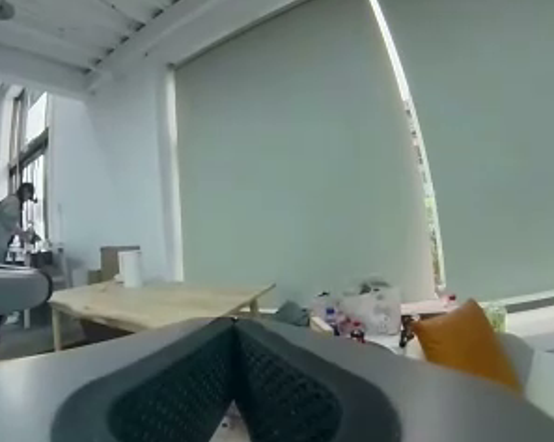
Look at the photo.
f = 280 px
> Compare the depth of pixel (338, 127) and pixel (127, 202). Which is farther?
Pixel (127, 202)
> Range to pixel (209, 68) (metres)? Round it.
2.0 m
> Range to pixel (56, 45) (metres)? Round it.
1.9 m
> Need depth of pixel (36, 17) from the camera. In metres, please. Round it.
1.4 m
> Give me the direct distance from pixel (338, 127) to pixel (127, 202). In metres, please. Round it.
1.8 m
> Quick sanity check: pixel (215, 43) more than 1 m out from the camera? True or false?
True
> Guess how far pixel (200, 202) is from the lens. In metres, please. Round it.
2.1 m
